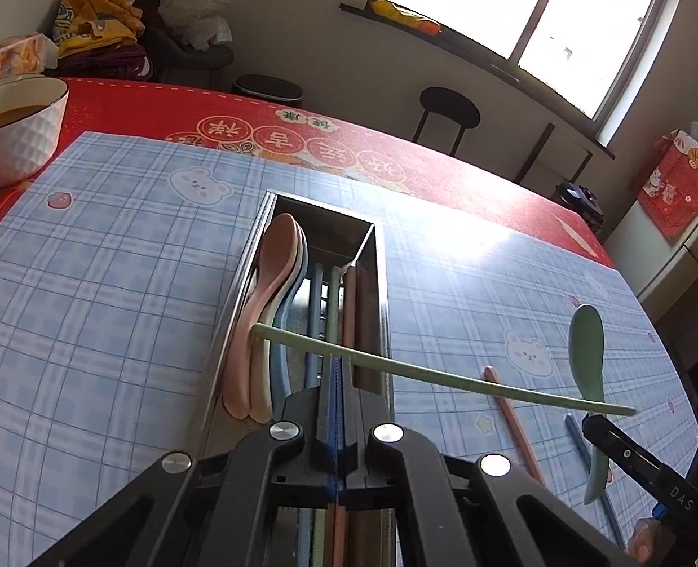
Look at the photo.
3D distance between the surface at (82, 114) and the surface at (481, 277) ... 54 cm.
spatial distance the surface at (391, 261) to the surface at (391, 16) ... 109 cm.
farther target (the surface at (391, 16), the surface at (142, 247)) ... The surface at (391, 16).
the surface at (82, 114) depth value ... 32 cm.
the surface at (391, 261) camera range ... 32 cm.
